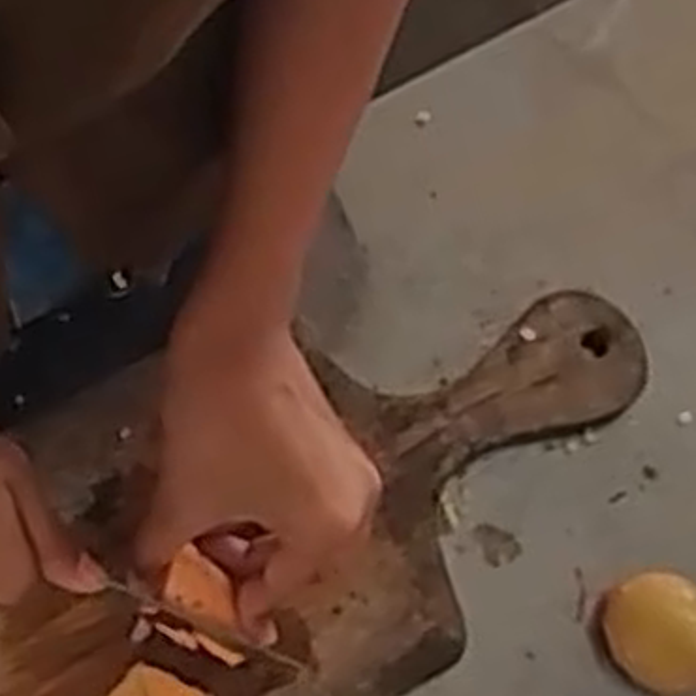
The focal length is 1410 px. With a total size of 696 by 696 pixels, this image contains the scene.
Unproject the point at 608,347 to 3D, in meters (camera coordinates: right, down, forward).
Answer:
(0.109, -0.001, 0.610)

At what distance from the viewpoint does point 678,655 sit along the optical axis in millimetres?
551

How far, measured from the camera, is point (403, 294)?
0.622 metres

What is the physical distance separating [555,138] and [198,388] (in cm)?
23.3

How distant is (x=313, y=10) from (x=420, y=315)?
0.210m

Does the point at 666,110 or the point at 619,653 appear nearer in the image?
the point at 619,653

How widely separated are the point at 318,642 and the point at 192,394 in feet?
0.426

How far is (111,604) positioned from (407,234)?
8.23 inches

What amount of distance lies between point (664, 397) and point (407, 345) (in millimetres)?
111

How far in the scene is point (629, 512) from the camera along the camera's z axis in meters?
0.602

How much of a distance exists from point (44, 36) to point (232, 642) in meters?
0.309

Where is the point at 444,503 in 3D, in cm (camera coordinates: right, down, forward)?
(4.0, 6.5, 59.5)

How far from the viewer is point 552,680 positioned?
583mm

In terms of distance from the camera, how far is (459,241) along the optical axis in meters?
0.629

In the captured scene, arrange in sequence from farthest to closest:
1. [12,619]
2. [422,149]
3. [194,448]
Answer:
[422,149] > [12,619] > [194,448]

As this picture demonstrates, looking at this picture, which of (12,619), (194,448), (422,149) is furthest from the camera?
(422,149)

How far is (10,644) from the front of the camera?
55.3 cm

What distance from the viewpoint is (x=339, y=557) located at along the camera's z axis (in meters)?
0.510

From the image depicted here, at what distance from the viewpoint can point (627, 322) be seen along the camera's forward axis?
0.611 m

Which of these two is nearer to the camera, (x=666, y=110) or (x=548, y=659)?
(x=548, y=659)

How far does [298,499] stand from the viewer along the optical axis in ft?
1.599

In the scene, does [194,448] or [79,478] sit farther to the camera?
[79,478]

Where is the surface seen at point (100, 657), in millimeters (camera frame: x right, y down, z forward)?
(-98, 122, 552)
